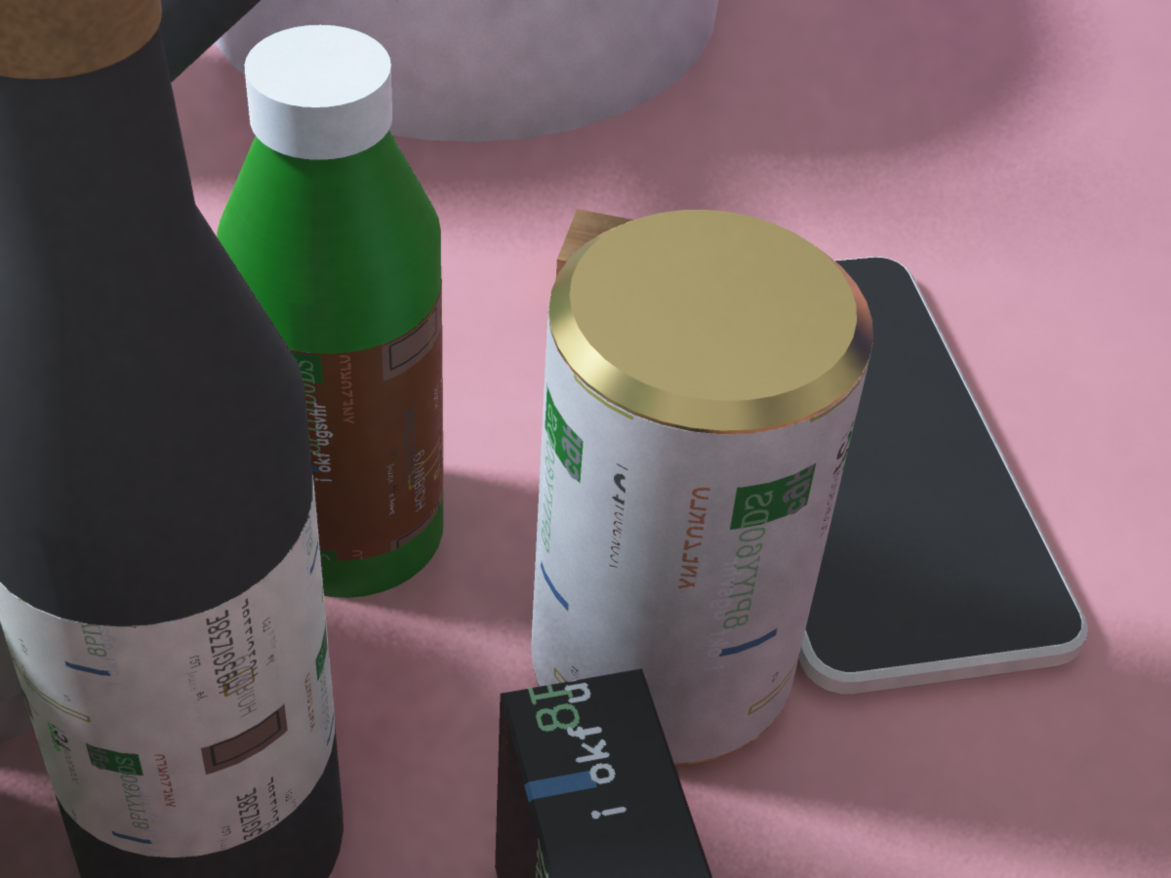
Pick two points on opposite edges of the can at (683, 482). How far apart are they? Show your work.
Physical size ≈ 6.3 cm
Endpoints: (541, 449), (831, 518)
Size in the image = √((831 - 541)² + (518 - 449)²) = 298 px
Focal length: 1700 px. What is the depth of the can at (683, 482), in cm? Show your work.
Depth = focal length · physical size / size in the image = 1700 · 6.3 / 298 = 35.9 cm
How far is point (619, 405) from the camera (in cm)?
32.7
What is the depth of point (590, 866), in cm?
31.2
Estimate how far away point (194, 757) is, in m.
0.318
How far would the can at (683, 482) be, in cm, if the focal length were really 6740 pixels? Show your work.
Depth = focal length · physical size / size in the image = 6740 · 6.3 / 298 = 142.5 cm
